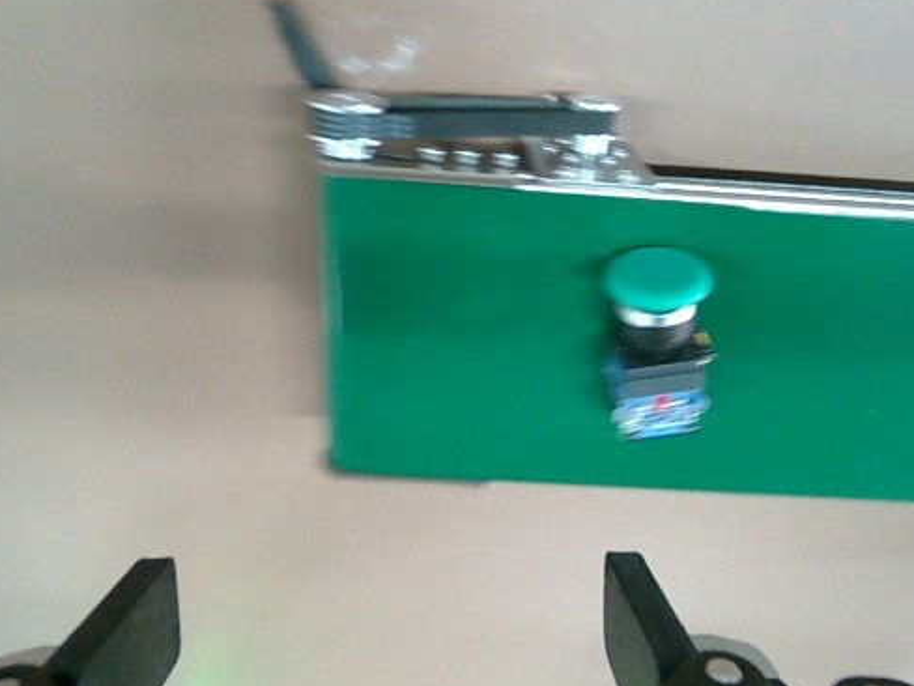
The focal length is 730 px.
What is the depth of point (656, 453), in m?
0.34
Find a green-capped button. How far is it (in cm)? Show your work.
Location: (653, 279)
Edges: (604, 280), (713, 280)
Span in the image = 713 - 604 = 109 px
Actual span ≈ 4.2 cm
Depth = focal length × actual span / span in the image = 730 × 4.2 / 109 = 28.1 cm
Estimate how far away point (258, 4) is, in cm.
31.6
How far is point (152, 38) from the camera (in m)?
0.32
